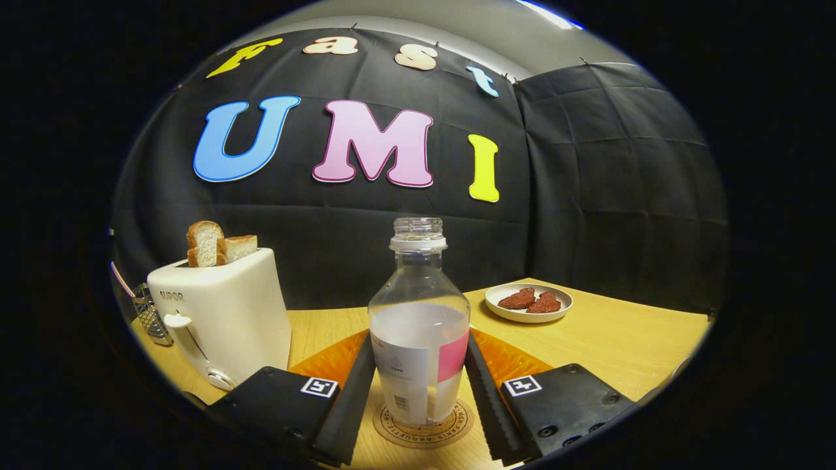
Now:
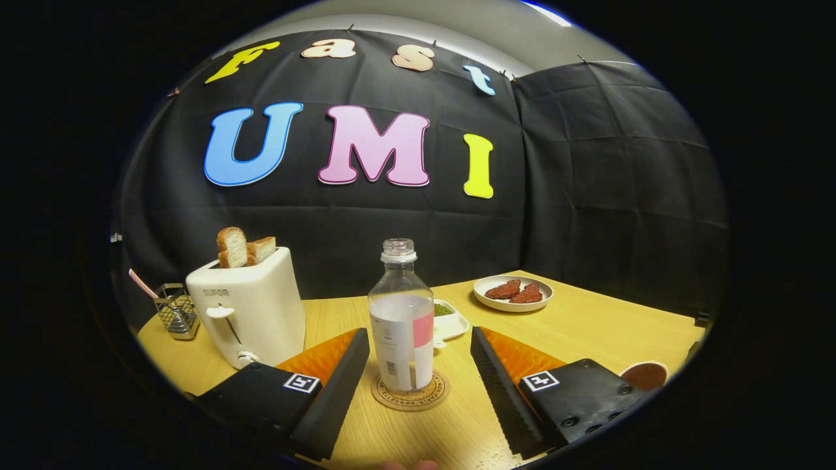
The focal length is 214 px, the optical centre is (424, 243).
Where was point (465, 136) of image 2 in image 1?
[469, 136]
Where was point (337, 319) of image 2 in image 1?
[329, 333]
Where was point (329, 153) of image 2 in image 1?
[325, 149]
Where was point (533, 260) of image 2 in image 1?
[540, 268]
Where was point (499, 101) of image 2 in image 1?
[502, 103]
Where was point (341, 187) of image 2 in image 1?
[337, 185]
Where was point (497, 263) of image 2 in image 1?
[503, 271]
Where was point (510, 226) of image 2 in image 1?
[516, 232]
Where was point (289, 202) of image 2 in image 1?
[280, 201]
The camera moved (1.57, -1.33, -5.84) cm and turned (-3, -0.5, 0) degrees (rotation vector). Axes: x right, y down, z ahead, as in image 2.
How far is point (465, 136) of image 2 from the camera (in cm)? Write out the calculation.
Match in image 1: (469, 136)
Lens distortion: too large to triangulate
Depth ~ 75.0 cm
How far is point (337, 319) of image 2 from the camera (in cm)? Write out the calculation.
Match in image 1: (329, 333)
Lens distortion: too large to triangulate
Depth ~ 35.0 cm
